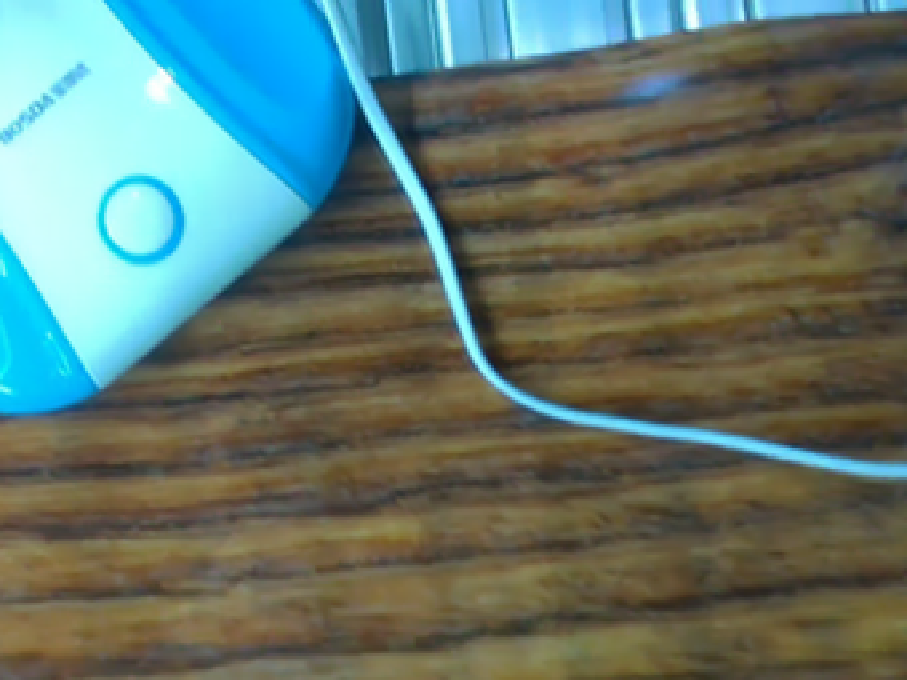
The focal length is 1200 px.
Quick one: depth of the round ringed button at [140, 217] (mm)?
368 millimeters.
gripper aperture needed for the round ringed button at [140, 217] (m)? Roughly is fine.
0.03 meters.
